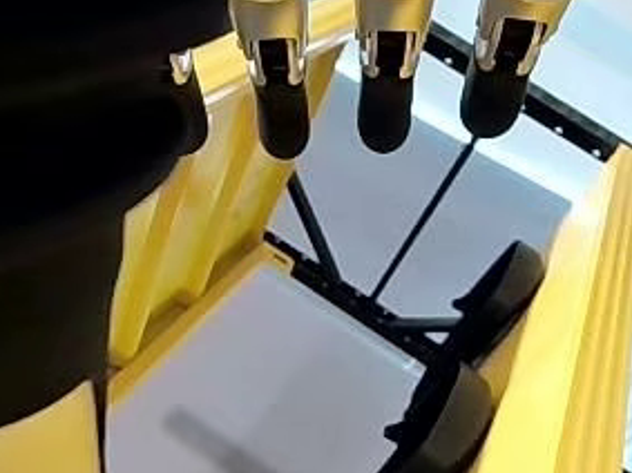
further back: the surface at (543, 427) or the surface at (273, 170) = the surface at (273, 170)
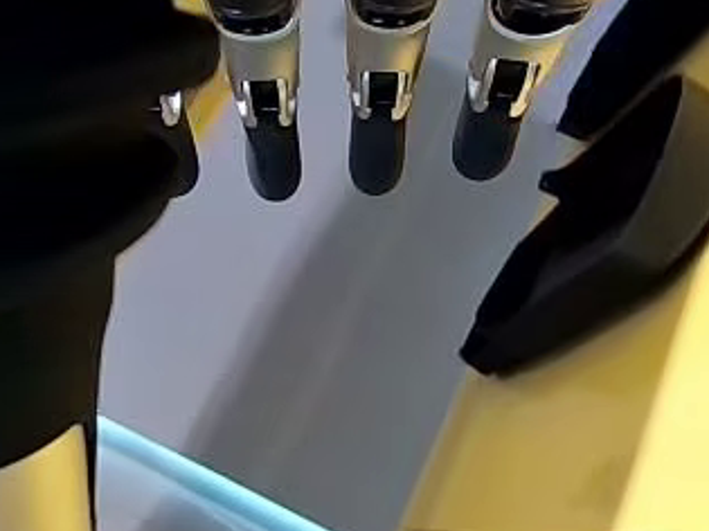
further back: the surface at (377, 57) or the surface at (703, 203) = the surface at (703, 203)
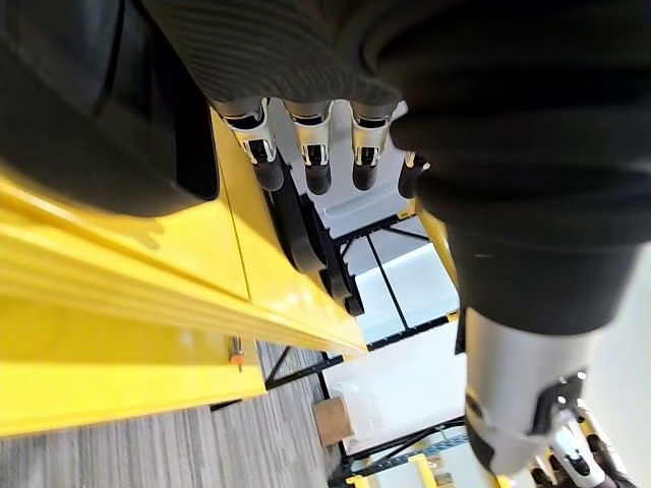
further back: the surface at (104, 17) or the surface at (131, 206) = the surface at (104, 17)
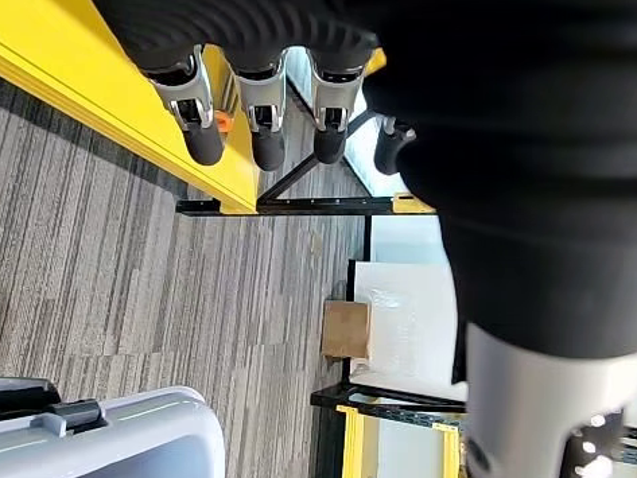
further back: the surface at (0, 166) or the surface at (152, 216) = the surface at (152, 216)
